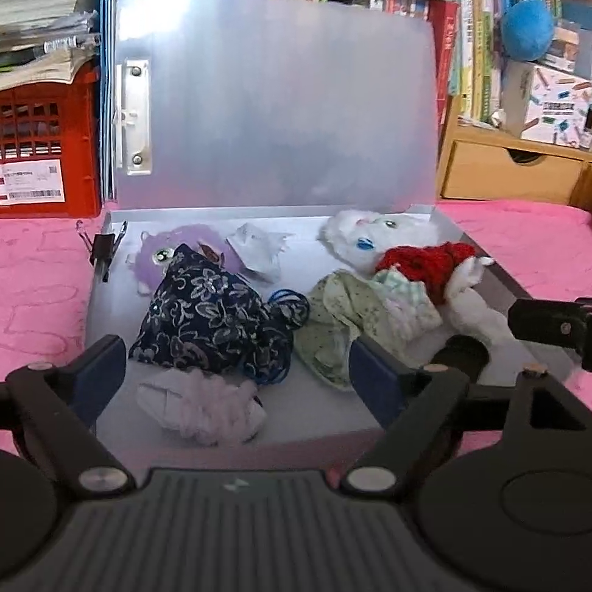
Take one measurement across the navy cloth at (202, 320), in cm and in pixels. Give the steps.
Actual size ≈ 8.7 cm
Opposite edges: (152, 299), (291, 358)
Size in the image = √((291 - 152)² + (358 - 299)²) = 151 px
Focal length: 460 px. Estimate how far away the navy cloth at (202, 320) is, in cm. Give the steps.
Distance from the camera = focal length · actual size / size in the image = 460 · 8.7 / 151 = 26.5 cm
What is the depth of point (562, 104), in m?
0.454
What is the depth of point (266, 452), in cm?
18.0
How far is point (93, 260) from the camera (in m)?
0.291
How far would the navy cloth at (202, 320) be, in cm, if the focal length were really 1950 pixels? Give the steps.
Distance from the camera = focal length · actual size / size in the image = 1950 · 8.7 / 151 = 112.4 cm
